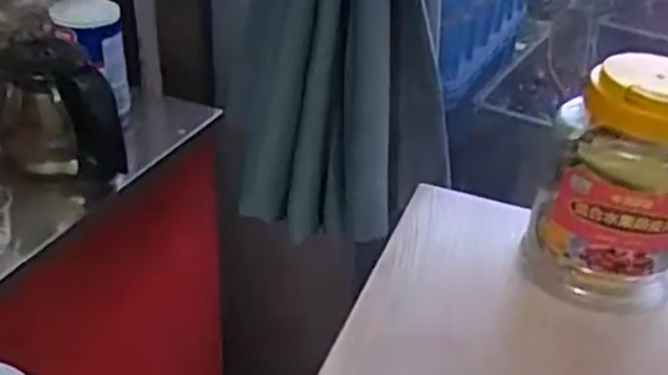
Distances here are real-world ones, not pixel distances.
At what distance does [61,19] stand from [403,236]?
1.357ft

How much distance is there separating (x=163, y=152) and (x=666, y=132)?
51.7 centimetres

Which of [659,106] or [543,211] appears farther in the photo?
[543,211]

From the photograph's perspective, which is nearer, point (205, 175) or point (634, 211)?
point (634, 211)

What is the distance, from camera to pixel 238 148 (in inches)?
32.41

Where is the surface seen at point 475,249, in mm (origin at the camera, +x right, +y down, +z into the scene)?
(107, 47, 557)

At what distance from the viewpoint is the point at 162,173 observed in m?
0.790

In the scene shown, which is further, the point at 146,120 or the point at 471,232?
the point at 146,120

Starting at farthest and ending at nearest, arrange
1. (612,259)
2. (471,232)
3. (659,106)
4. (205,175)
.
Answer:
(205,175), (471,232), (612,259), (659,106)

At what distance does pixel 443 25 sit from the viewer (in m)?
1.100

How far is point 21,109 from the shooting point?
728 millimetres

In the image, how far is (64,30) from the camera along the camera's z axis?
75.0 centimetres

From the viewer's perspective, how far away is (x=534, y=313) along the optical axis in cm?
51.0

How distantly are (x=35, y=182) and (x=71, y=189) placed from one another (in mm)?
44

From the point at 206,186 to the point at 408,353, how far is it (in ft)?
1.285

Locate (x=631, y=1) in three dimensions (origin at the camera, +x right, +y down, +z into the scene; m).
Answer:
(0.395, -0.247, 0.982)

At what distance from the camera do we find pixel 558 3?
1028 millimetres

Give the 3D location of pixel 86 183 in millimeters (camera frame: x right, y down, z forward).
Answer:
(-226, -3, 710)

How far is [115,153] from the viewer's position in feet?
2.286

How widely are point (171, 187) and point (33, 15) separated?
206 mm

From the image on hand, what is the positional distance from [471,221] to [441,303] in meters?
0.113

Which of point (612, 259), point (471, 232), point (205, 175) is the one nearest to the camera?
point (612, 259)

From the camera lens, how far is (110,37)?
2.421 ft
